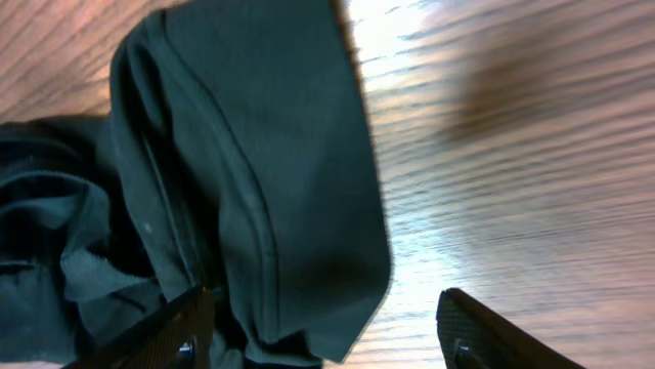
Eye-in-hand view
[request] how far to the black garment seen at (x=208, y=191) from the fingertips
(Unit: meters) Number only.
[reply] 0.076
